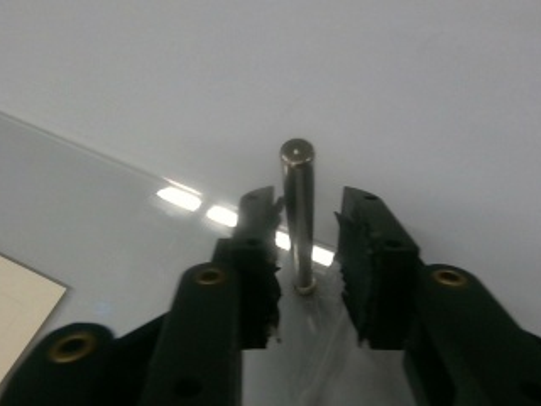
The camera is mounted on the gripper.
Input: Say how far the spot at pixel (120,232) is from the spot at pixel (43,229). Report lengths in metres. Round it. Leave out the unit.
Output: 0.03
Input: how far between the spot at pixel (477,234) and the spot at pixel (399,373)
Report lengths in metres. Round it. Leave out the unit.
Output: 0.05
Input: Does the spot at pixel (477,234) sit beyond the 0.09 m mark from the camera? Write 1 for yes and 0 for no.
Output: 1
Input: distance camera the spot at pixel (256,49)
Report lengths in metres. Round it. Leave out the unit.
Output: 0.19
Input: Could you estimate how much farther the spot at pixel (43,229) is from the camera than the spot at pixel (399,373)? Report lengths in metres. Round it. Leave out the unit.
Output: 0.04
